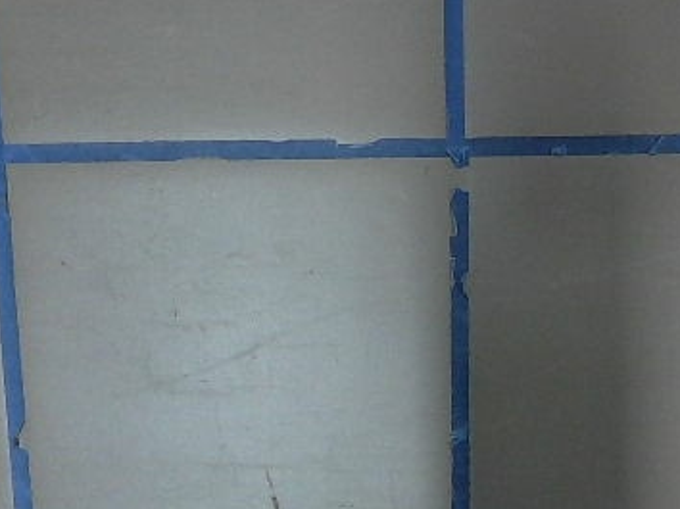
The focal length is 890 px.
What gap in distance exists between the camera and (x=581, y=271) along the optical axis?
0.465m

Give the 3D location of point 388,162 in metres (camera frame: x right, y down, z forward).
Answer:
(0.026, -0.048, 0.465)

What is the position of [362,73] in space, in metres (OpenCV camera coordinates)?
(0.012, -0.093, 0.460)

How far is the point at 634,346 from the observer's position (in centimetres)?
46.8

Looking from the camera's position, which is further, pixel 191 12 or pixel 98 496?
pixel 98 496

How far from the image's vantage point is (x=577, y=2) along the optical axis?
1.465 feet

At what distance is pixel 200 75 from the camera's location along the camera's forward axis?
0.466 meters

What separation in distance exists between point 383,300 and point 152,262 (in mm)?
123

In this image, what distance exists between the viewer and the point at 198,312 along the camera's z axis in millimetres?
483

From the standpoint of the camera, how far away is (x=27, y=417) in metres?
0.498

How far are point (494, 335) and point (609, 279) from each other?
0.068 metres

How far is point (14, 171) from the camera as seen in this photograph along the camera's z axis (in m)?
0.480

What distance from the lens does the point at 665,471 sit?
1.562 feet

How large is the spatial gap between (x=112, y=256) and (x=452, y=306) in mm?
181

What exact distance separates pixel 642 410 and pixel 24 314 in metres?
0.336

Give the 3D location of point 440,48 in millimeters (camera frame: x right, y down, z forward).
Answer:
(52, -105, 455)

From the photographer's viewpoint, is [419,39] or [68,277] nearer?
[419,39]

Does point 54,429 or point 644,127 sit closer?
point 644,127

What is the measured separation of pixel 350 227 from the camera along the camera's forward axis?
1.545ft

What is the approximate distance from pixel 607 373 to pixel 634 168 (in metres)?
0.111

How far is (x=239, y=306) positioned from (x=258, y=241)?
0.037 meters
